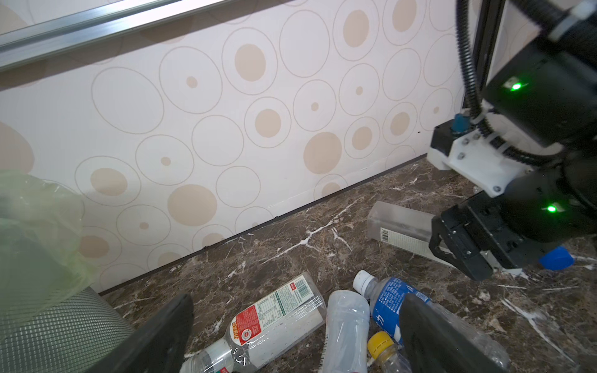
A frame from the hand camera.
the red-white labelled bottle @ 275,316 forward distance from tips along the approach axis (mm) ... 114
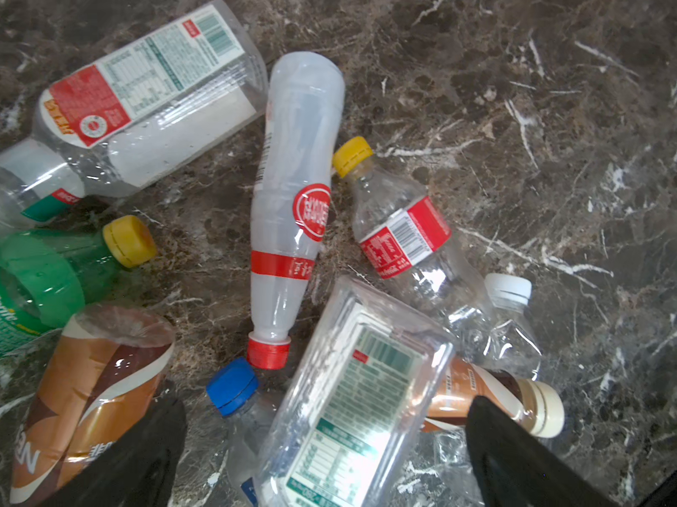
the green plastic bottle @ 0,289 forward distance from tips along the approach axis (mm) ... 62
